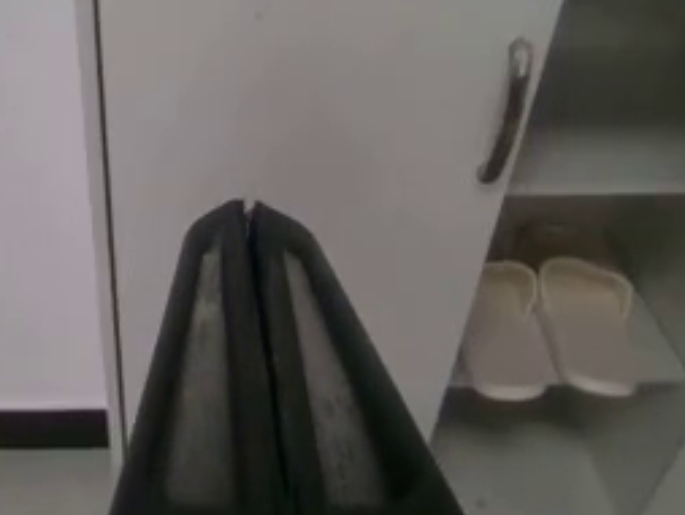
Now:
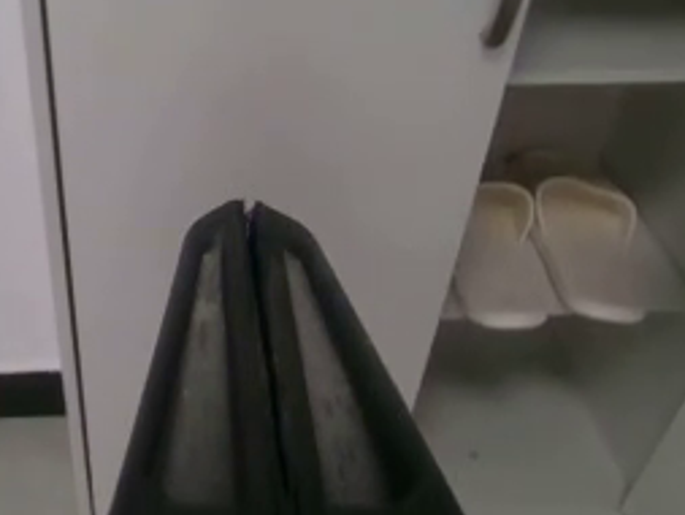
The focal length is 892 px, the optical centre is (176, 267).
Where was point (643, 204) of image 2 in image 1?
[640, 284]
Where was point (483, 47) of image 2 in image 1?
[479, 182]
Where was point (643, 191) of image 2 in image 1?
[642, 270]
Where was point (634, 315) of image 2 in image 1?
[626, 389]
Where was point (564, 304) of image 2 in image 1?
[561, 377]
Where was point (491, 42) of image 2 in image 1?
[486, 178]
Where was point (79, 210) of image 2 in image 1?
[130, 307]
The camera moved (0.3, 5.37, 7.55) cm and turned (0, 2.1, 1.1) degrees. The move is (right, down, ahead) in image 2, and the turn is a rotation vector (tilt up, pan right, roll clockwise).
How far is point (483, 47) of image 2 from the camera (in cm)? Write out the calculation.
Match in image 1: (479, 182)
Lens distortion: small
Without the rotation = (479, 182) rotated by (0, -2.1, -1.1) degrees = (441, 178)
Shift in y = 178 - 47 = 131 px
Pixels from centre = 178 - 267 = -89 px
Depth = (focal length * move down - pixels from centre * move ahead) / shift = (892 * 5.37 - (-89) * 7.55) / 131 = (4790.04 - (-671.95)) / 131 = 5461.99 / 131 = 41.7 cm
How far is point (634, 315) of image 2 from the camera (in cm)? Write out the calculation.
Match in image 1: (626, 389)
Lens distortion: small
Without the rotation = (626, 389) rotated by (0, -2.1, -1.1) degrees = (588, 379)
Shift in y = 379 - 315 = 64 px
Pixels from centre = 379 - 267 = 112 px
Depth = (focal length * move down - pixels from centre * move ahead) / shift = (892 * 5.37 - 112 * 7.55) / 64 = (4790.04 - 845.6) / 64 = 3944.44 / 64 = 61.6 cm
